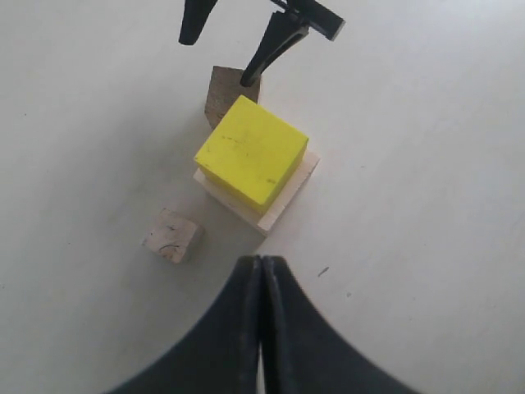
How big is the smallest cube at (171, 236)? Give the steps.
Actual span ≈ 4.2 cm
Endpoints: (154, 226), (193, 248)
Apparent span = √((193 - 154)² + (248 - 226)²) = 45 px
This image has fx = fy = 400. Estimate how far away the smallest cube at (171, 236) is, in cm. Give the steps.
Depth = focal length · actual span / apparent span = 400 · 4.2 / 45 = 37.3 cm
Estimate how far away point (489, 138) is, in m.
0.428
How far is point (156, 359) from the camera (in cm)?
38.7
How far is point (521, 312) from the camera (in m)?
0.392
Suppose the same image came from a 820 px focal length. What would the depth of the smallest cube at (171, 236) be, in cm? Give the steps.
Depth = focal length · actual span / apparent span = 820 · 4.2 / 45 = 76.5 cm
